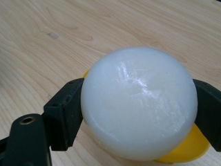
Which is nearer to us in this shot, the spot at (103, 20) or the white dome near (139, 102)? white dome near (139, 102)
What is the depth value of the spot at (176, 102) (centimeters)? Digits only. 7.2
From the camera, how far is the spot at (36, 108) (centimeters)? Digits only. 20.5
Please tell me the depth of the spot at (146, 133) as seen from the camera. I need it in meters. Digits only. 0.068
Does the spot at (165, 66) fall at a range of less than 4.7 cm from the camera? no
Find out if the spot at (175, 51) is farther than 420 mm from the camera no
